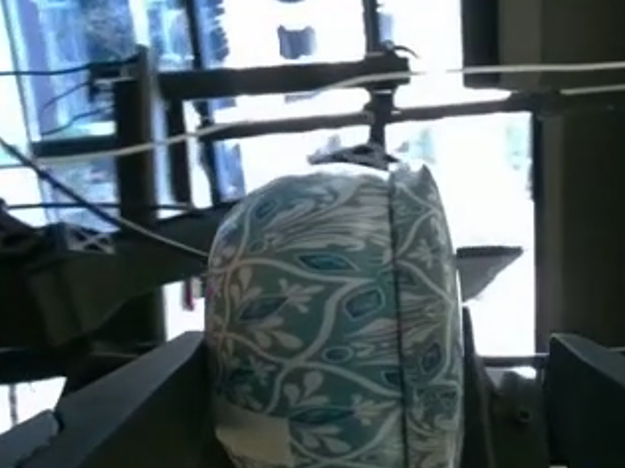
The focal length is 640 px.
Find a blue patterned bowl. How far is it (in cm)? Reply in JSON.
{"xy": [332, 278], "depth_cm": 9.5}
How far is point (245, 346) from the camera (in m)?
0.10
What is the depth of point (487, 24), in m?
3.00
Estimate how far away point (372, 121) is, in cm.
106.2
